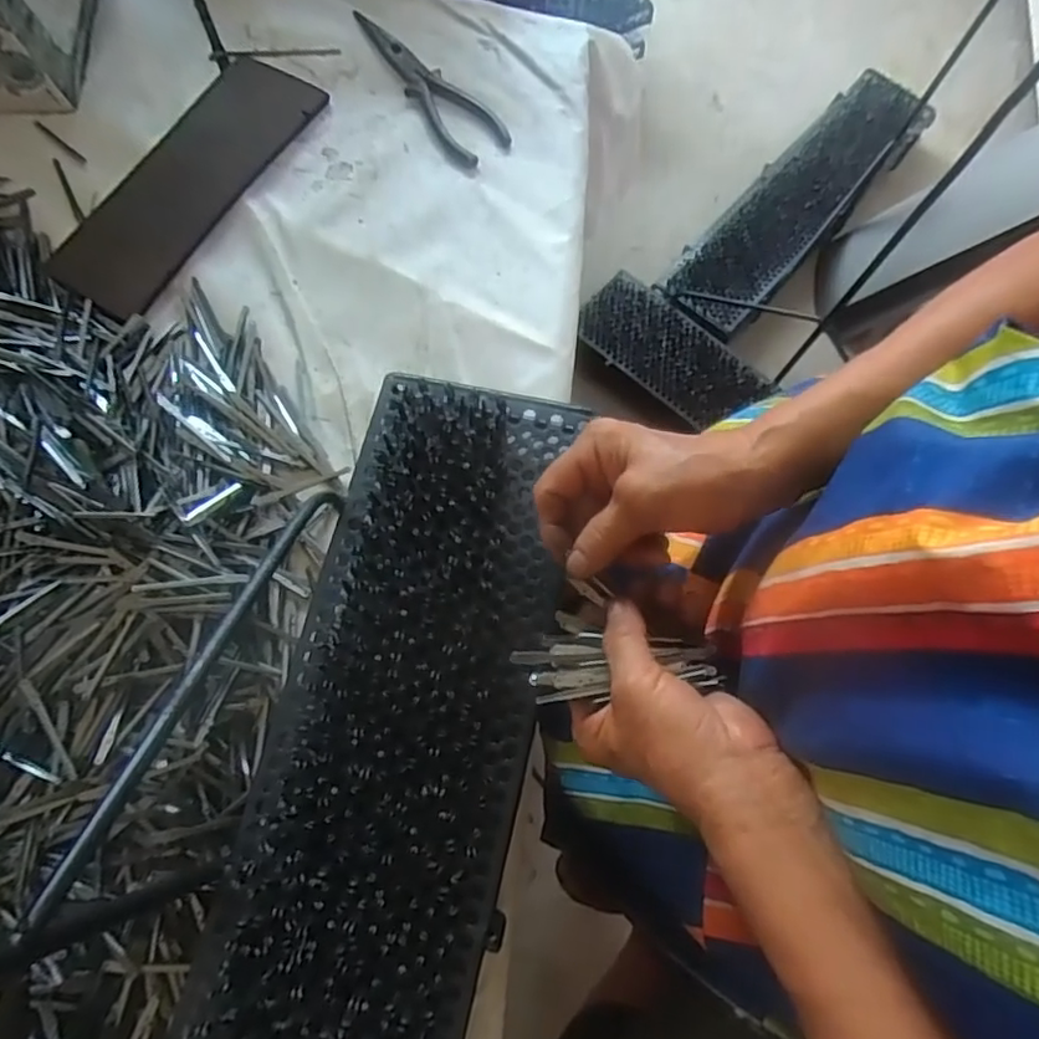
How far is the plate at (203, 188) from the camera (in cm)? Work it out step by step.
Edge pixels: (283, 72), (86, 298)
Actual span ≈ 24.3 cm
Apparent span = √((283 − 86)² + (298 − 72)²) = 300 px
Focal length ≈ 700 px
Depth = focal length × actual span ÷ apparent span = 700 × 24.3 ÷ 300 = 56.7 cm
